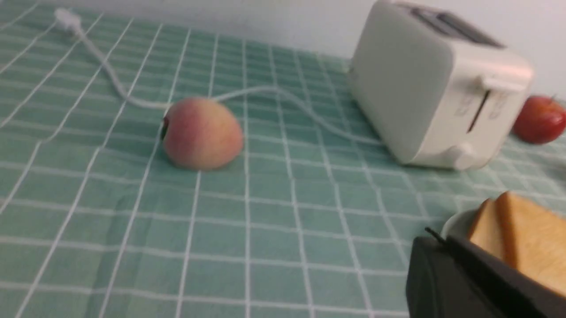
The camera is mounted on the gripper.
**Question:** ok so the spot at pixel (237, 250) and the spot at pixel (76, 266), which one is further away from the camera in this shot
Reply in plain English.
**Answer:** The spot at pixel (237, 250), by depth.

**Question:** Find how much deeper the spot at pixel (45, 55) is than the spot at pixel (172, 299) in this image. Reply in plain English.
**Answer:** Around 224mm deeper.

**Question:** What's the distance to the spot at pixel (61, 194) from the camera position? Reply in plain English.
**Answer:** 328mm or so.

**Question:** What's the distance to the spot at pixel (441, 180) from the camera position? Reply in plain English.
**Answer:** The depth is 487mm.

